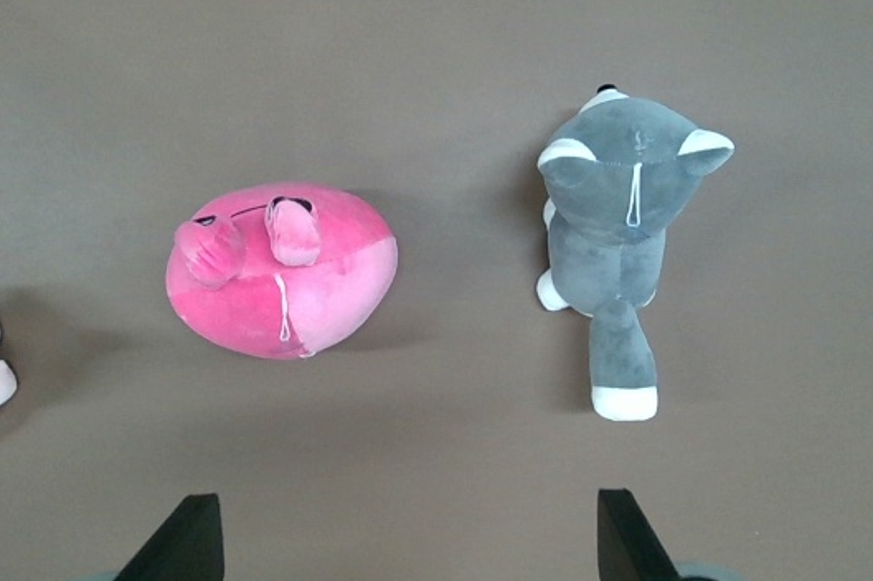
Question: To aim the TCP right at the pink toy at (278,271), is that up or down in the image?
Answer: Up

Question: Determine the axial distance between the fingertips and the grey husky plush. Round it.
Answer: Roughly 0.30 m

Question: Estimate how far from the lens the pink toy at (278,271) is. Round it.
Answer: Roughly 0.46 m

Question: Gripper needs to face the grey husky plush. What's the shift across and up/down? Round it.
Answer: Right 0.14 m, then up 0.10 m

Question: The gripper needs to line up with the pink toy at (278,271); what side-to-side move does that take? Round it.
Answer: Left 0.11 m

